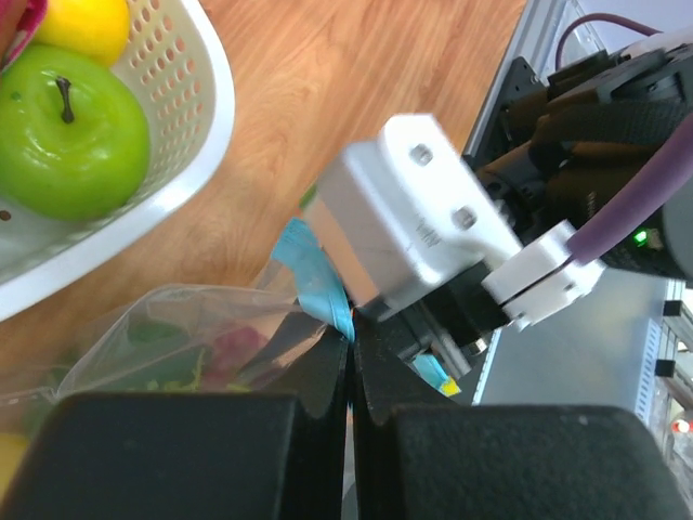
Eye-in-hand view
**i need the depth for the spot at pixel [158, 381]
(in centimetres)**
23.8

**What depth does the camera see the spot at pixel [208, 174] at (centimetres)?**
20.8

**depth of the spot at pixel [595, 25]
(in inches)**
26.0

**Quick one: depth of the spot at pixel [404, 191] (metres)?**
0.098

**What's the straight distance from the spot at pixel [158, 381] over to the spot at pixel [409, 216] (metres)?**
0.203

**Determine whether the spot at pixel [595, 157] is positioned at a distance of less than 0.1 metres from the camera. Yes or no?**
no

